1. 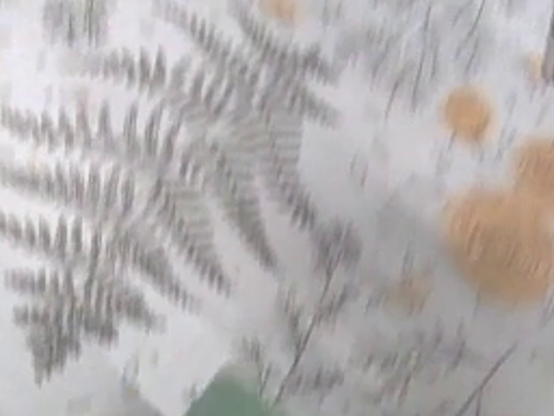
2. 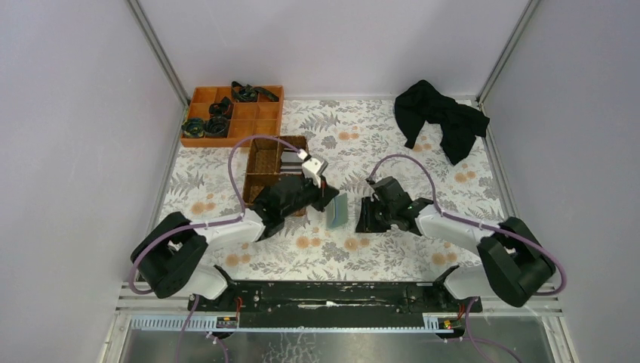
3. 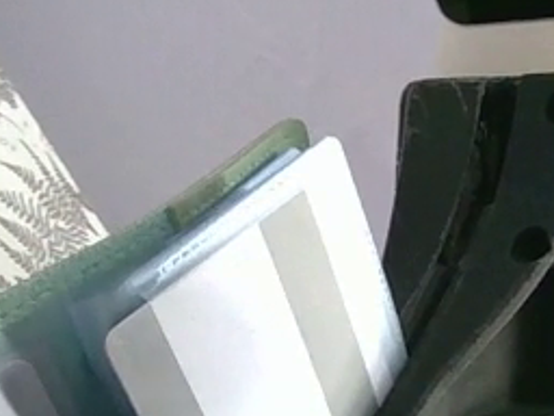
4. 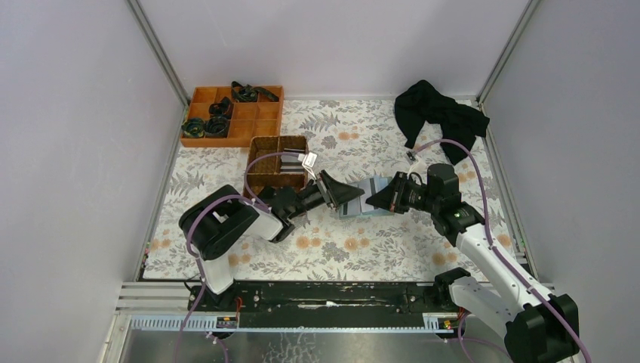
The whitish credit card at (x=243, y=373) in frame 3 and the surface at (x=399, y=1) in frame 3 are 51.8 cm apart.
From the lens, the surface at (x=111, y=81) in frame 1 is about 32.5 cm away.
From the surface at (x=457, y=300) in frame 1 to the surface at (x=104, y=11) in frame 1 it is 15.8 cm.
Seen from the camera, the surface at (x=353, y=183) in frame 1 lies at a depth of 32.7 cm.
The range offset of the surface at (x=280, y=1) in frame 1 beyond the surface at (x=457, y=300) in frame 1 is 4.9 cm.
